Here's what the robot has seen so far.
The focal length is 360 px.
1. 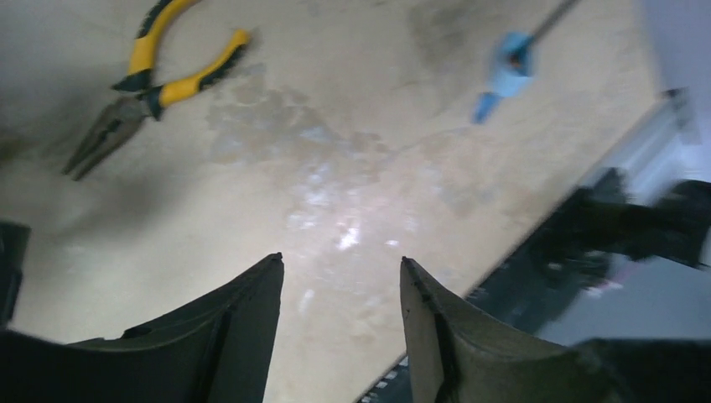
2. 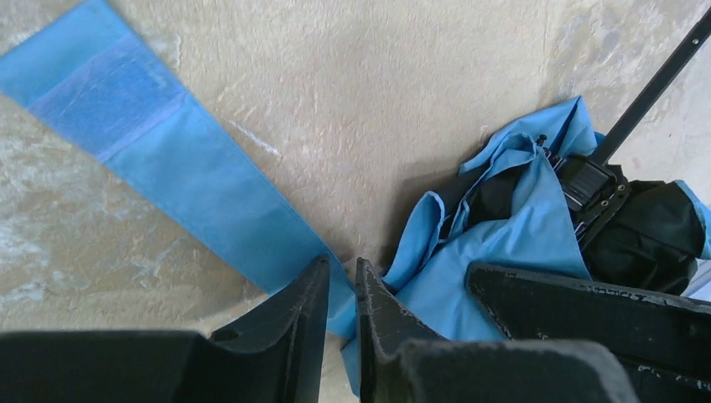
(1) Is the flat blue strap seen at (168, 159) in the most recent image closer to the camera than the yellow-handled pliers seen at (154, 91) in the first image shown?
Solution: yes
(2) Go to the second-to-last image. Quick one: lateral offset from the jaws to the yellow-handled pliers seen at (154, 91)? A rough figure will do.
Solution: left: 6 inches
